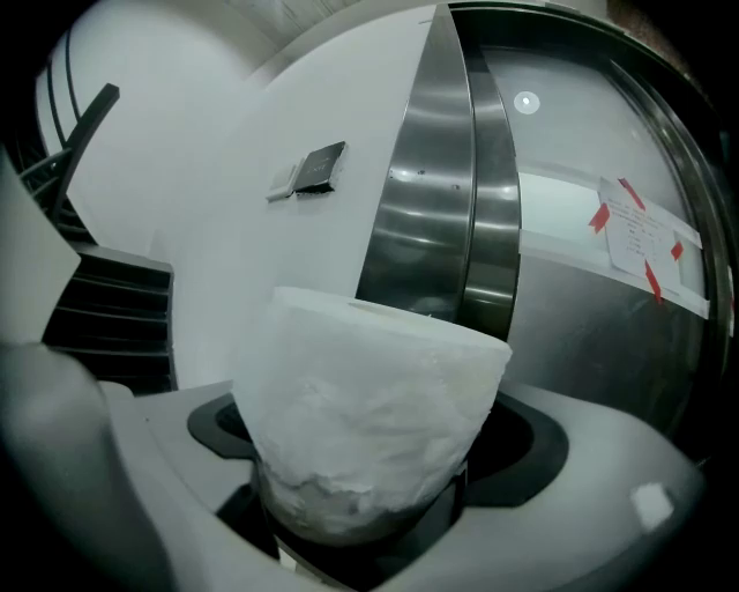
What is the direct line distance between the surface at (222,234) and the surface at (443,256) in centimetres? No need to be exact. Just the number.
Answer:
62
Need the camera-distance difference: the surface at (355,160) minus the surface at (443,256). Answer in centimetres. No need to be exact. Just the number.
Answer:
11
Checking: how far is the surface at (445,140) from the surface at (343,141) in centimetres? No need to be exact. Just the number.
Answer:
19
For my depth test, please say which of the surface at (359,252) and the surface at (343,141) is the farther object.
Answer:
surface at (343,141)
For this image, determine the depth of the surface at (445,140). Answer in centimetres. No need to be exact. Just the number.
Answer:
12
